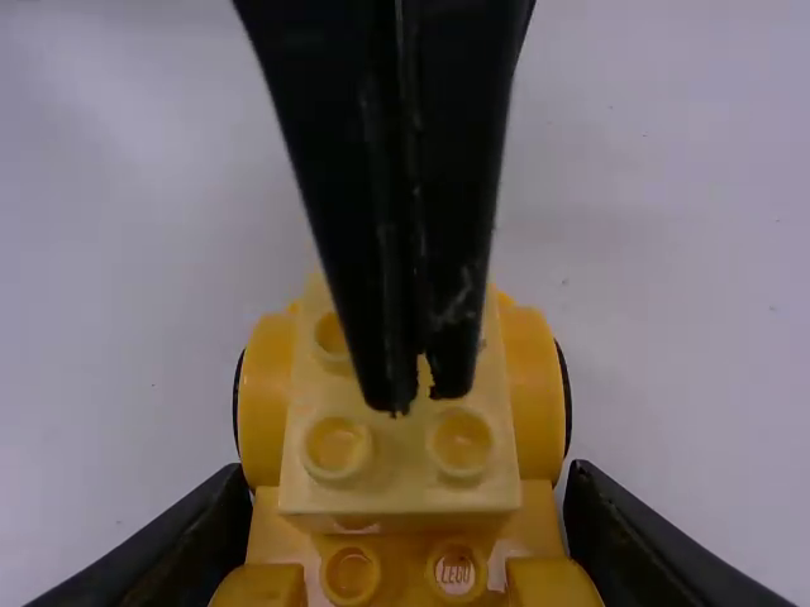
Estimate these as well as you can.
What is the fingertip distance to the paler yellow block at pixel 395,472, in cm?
The gap is 3.0 cm.

